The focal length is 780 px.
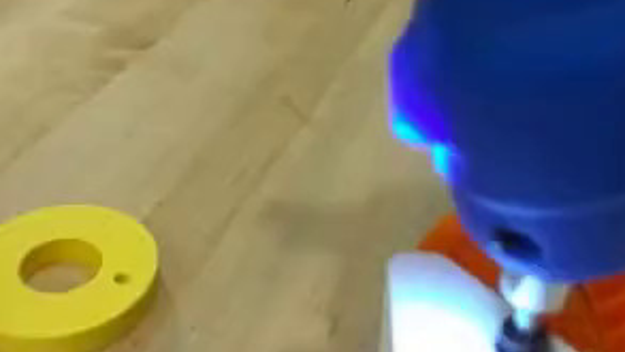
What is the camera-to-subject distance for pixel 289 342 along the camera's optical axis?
1.186ft

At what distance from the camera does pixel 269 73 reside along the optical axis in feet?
1.830

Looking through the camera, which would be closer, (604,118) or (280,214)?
(604,118)

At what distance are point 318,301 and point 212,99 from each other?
0.637 ft

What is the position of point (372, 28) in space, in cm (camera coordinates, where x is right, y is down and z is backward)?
(4.9, -12.0, -62.5)

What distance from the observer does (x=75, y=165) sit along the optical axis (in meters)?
0.458

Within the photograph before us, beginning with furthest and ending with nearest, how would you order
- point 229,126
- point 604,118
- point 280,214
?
point 229,126 → point 280,214 → point 604,118

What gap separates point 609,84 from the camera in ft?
0.279

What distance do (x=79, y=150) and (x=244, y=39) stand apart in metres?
0.178

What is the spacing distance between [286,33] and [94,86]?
6.23 inches

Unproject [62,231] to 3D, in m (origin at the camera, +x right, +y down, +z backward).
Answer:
(-0.122, 0.027, -0.389)

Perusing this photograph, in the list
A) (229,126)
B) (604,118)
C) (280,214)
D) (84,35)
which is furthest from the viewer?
(84,35)

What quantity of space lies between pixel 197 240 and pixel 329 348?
3.87 inches

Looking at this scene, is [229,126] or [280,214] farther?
[229,126]

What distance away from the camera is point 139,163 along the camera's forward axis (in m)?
0.464

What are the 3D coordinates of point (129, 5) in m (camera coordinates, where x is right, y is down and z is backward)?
(-0.147, -0.137, -0.628)

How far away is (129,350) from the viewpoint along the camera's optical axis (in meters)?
0.354

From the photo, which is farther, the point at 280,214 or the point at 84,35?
the point at 84,35

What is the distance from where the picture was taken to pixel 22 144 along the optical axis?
47.2 centimetres

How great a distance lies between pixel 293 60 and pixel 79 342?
0.291m

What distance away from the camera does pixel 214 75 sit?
1.805ft

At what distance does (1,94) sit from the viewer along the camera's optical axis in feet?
1.685

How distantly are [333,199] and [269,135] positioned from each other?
7.3cm
